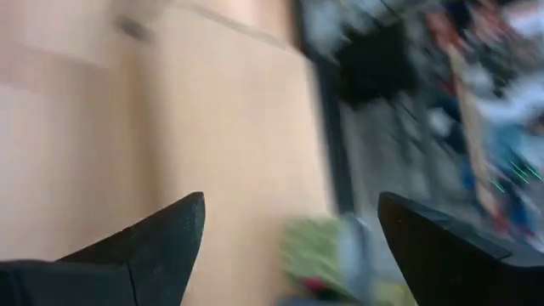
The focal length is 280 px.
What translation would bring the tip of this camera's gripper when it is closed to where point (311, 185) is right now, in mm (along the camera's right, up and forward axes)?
(33, -15, 184)

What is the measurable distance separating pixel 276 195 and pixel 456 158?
8.703 feet

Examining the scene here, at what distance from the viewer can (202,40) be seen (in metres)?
0.218

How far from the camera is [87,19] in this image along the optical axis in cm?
20.3

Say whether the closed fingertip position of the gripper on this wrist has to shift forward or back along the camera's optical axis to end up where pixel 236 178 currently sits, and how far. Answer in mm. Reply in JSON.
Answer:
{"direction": "forward", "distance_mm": 112}

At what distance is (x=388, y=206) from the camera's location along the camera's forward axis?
10.0 centimetres

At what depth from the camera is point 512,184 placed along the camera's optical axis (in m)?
2.247

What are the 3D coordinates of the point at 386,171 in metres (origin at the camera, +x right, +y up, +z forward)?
(1.133, -0.166, 2.695)

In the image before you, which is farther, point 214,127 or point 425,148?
point 425,148

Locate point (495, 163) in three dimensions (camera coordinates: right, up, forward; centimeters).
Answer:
(188.6, -7.8, 228.7)

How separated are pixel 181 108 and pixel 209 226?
0.283ft

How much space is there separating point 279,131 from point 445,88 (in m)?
2.474

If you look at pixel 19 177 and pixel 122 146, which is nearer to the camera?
pixel 19 177

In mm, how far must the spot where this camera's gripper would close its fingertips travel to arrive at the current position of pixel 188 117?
121

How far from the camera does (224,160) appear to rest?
0.216 meters

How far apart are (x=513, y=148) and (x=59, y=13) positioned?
291.7 cm

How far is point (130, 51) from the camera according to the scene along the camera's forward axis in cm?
22.3

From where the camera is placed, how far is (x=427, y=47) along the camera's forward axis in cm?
215.5

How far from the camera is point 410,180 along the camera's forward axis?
2594 mm

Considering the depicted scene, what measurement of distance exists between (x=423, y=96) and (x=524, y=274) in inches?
105.05

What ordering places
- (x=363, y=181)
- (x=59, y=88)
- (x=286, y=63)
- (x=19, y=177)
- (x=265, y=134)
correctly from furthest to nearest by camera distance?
(x=363, y=181) → (x=286, y=63) → (x=265, y=134) → (x=59, y=88) → (x=19, y=177)

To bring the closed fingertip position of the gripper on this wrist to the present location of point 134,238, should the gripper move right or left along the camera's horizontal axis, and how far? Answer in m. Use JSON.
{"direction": "left", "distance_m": 0.044}

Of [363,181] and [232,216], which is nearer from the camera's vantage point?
[232,216]

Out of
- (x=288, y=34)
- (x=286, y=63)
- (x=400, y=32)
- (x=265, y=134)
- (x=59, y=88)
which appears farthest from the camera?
(x=400, y=32)

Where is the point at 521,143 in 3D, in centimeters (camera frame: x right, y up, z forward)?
(199.2, 8.7, 217.0)

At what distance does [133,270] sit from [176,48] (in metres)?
0.177

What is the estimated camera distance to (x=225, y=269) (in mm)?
202
